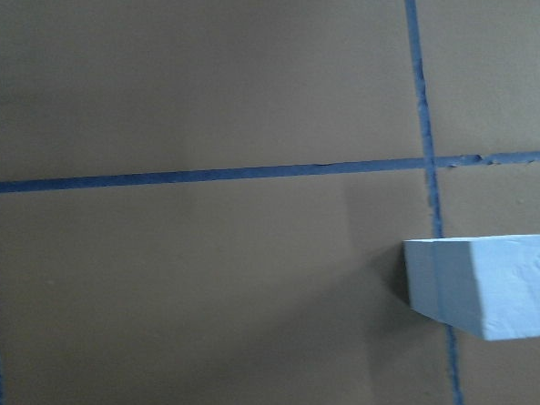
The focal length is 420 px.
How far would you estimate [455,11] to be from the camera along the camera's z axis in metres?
0.390

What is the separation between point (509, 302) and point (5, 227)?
0.398 meters

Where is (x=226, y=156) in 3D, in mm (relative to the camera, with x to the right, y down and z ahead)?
(-39, -41, 379)

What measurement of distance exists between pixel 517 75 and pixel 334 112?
0.574 feet

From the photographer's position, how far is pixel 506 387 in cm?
36.8

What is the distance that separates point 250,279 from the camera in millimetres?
372

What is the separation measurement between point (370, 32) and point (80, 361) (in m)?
0.390

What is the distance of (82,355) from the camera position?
1.202ft

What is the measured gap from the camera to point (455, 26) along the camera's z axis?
1.277ft

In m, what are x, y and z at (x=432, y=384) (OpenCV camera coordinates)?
(0.143, 0.160, 0.368)

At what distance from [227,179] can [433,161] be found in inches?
7.38

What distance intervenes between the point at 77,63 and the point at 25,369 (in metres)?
0.272

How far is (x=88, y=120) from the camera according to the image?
14.98 inches

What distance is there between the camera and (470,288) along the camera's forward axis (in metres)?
0.268

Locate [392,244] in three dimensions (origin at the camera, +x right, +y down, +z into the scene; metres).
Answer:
(0.110, 0.037, 0.376)

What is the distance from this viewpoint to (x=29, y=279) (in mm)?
370

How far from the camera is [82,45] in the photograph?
383mm

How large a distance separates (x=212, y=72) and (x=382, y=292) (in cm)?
24.9
